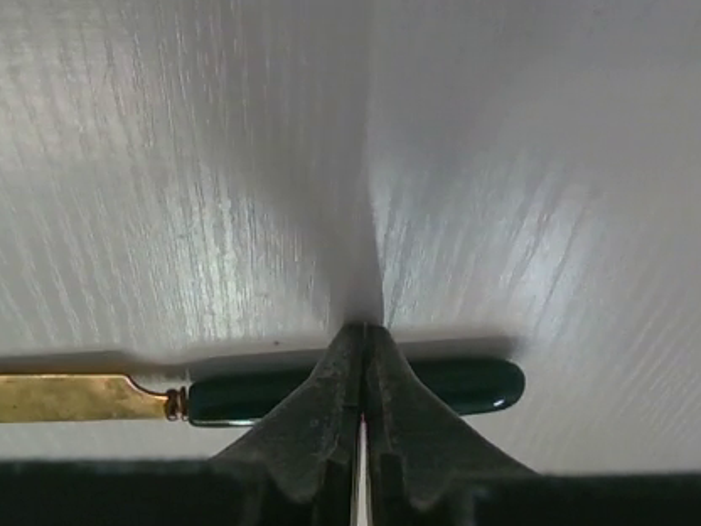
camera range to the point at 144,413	157 millimeters
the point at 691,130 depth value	113 millimeters
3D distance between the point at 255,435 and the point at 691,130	90 millimeters
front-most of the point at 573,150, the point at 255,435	the point at 255,435
